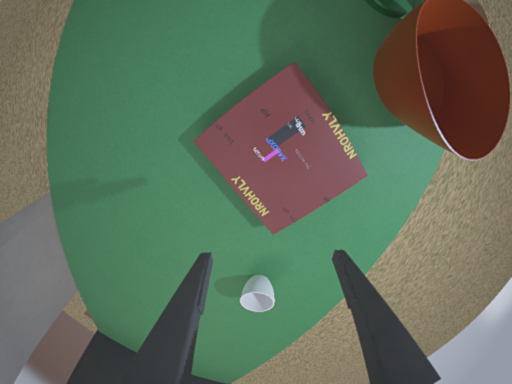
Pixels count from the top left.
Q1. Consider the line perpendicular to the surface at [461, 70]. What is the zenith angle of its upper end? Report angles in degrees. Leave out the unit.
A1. 79

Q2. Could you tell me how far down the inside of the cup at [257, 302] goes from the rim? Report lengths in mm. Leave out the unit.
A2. 44

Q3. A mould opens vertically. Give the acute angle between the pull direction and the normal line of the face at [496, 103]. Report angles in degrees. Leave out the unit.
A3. 86

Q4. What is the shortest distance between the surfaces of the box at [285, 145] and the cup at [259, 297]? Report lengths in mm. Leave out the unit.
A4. 105

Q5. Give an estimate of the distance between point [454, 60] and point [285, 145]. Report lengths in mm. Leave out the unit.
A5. 286

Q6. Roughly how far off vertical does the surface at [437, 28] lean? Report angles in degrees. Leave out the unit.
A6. 11

